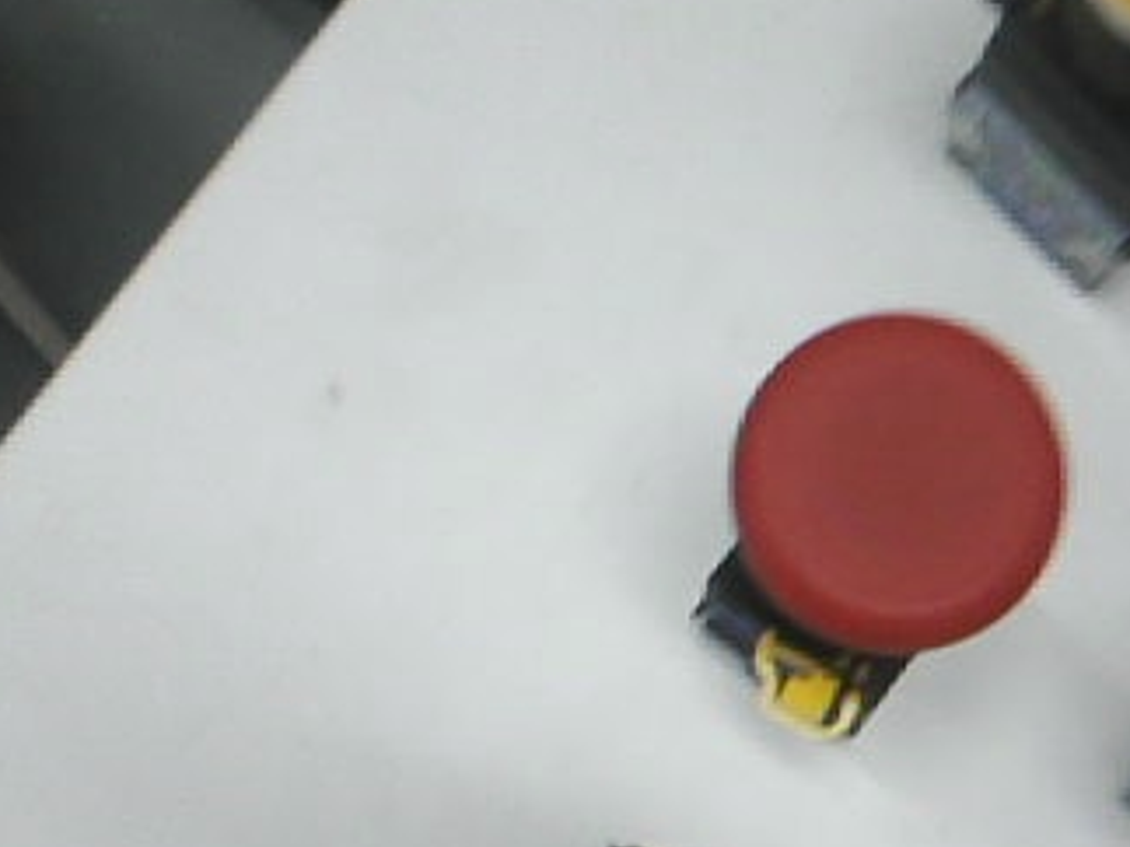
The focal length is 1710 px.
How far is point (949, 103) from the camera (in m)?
0.261
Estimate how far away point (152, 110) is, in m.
1.028
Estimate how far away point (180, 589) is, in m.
0.258
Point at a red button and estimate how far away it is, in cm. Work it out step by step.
Position in the image: (893, 446)
Edges: (899, 316), (899, 652)
Apparent span = 652 - 316 = 336 px
Actual span: about 3.8 cm
Distance from the camera = focal length * actual span / apparent span = 1710 * 3.8 / 336 = 19.3 cm
